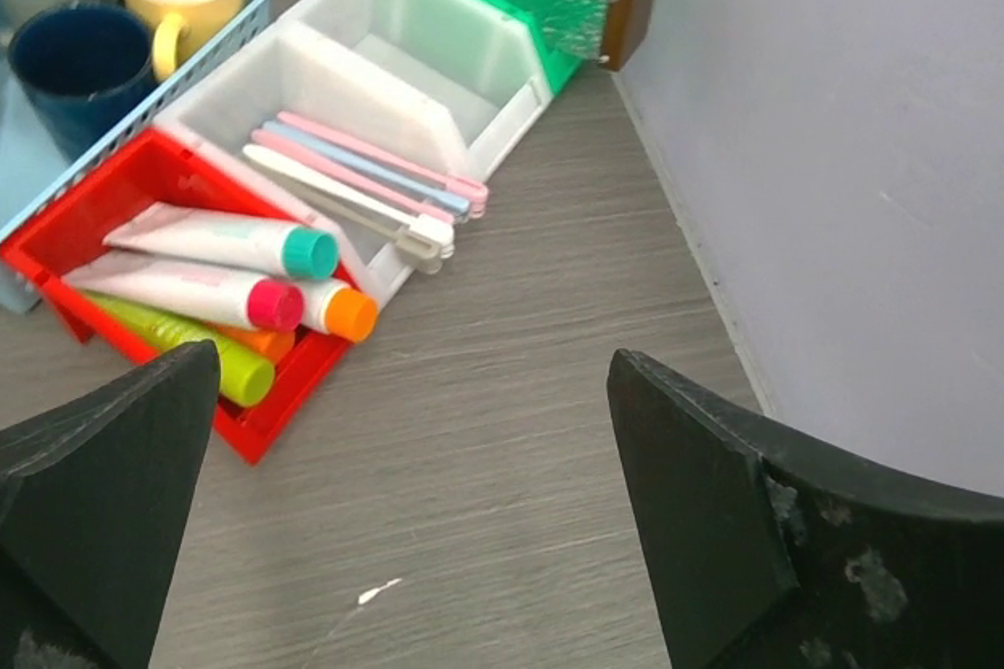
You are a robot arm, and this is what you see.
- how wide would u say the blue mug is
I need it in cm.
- 9.1 cm.
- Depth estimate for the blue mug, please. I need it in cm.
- 47.2 cm.
